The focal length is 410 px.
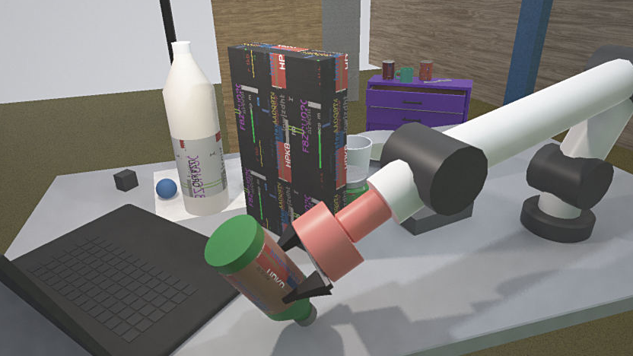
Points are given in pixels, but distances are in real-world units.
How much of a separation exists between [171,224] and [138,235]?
5.9 centimetres

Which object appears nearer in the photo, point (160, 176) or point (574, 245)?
point (574, 245)

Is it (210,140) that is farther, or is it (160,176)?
(160,176)

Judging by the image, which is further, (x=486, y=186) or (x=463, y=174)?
(x=486, y=186)

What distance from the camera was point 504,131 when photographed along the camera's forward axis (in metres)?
0.488

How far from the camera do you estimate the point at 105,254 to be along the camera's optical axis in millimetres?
651

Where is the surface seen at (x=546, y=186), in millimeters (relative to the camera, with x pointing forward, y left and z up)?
(671, -373, -14)

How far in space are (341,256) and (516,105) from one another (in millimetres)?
300

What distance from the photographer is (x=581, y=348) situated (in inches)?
56.48

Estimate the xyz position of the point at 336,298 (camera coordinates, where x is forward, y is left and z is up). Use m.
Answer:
(0.571, -0.028, -0.168)

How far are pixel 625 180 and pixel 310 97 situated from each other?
734mm

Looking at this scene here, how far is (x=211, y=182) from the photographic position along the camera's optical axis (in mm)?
750

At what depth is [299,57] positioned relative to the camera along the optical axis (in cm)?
52.6

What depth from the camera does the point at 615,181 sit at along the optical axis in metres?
0.860

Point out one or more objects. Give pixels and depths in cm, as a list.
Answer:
- bottle (258, 268): 41.4 cm
- laptop (118, 284): 58.7 cm
- box (290, 130): 58.8 cm
- block (125, 180): 86.3 cm

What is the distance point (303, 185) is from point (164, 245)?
10.23 inches

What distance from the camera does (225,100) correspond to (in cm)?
203.4

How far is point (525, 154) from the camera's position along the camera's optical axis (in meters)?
0.992
